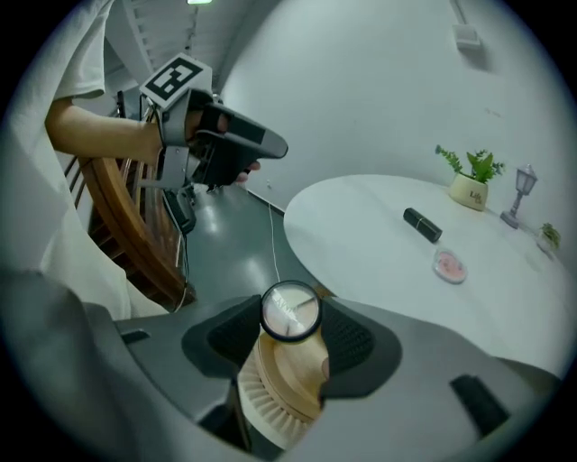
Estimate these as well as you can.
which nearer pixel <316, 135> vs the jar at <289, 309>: jar at <289, 309>
